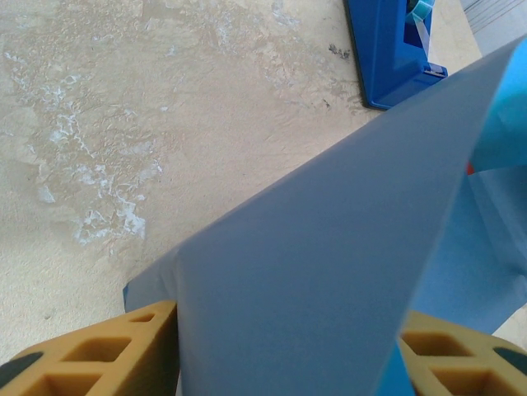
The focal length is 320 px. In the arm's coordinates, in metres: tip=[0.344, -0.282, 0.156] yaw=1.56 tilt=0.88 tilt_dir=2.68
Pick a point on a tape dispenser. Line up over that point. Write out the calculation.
Tape dispenser: at (387, 50)
Spot straight below the gripper: (263, 313)
Error right in the image ≈ 0.186 m
Error up in the image ≈ 0.243 m
Image right, in the arm's axes = (cos(yaw), sin(yaw)) = (cos(1.56), sin(1.56)) = (0.011, 1.000)
Image up, in the arm's axes = (-sin(yaw), cos(yaw)) = (-1.000, 0.011)
Move = error right × image right + error up × image up = 0.186 × (0.011, 1.000) + 0.243 × (-1.000, 0.011) = (-0.241, 0.189) m
Target = tip + move = (0.344, -0.282) + (-0.241, 0.189) = (0.103, -0.093) m
Length of the move = √((-0.241)² + 0.189²) = 0.306 m
Already lined up (within 0.02 m)? 0.306 ≥ 0.02, so no
